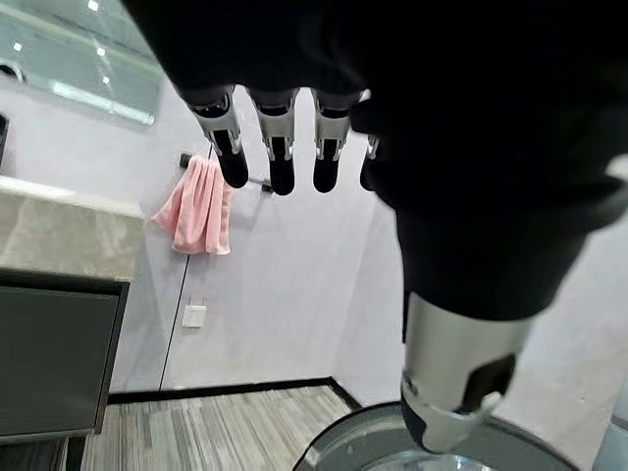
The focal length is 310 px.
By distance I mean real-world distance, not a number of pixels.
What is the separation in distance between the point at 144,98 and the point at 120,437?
107.1 cm

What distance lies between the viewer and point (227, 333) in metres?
1.211

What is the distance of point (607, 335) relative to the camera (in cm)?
81.3

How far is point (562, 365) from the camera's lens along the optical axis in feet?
2.873

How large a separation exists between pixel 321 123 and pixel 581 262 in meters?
1.073

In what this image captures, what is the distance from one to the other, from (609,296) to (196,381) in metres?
1.364

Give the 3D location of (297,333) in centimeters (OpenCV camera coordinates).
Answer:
(-9.7, 36.4, 138.3)

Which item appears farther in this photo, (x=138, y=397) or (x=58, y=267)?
(x=138, y=397)

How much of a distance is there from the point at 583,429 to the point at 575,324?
0.275 meters

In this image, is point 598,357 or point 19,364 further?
point 598,357

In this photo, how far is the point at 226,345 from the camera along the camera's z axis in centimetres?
122.1

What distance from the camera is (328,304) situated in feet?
4.715

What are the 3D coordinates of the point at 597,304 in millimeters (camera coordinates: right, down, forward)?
(766, 145, 844)

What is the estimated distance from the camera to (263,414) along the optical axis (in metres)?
1.305

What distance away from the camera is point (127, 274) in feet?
2.261

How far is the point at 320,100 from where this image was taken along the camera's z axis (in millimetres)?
124
